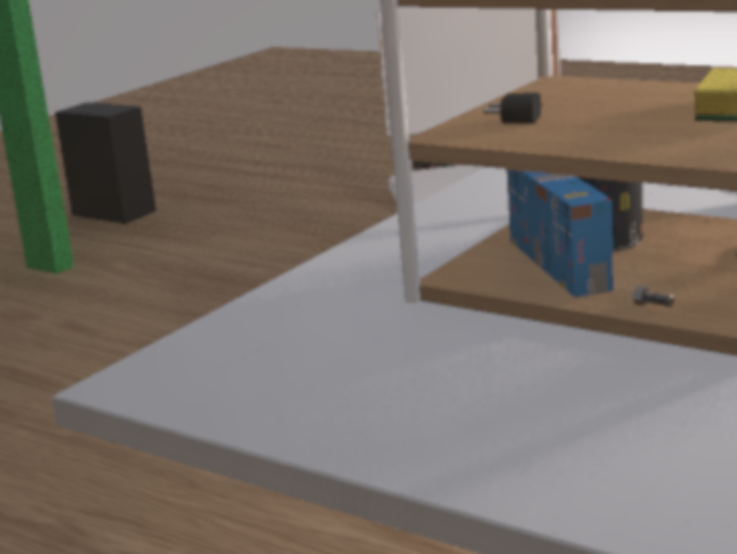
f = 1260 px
the depth at point (687, 292)?
1) 95.2 inches
2) 45.1 inches
Answer: 2
Of the two, point (342, 330) and point (618, 389), which one is farther back?
1) point (618, 389)
2) point (342, 330)
Answer: 2
Camera distance of point (725, 219)?
1) 73.2 inches
2) 52.0 inches
Answer: 2
How far does the camera sit from point (651, 294)?
1) 22.7 inches
2) 43.9 inches
3) 11.7 inches
4) 6.0 inches
Answer: 2
Distance from camera to point (382, 249): does it exceed 23 inches?
1) No
2) Yes
Answer: 2
Guess how far point (394, 15) is from the lens.
1) 75.4 inches
2) 26.1 inches
3) 44.3 inches
Answer: 3
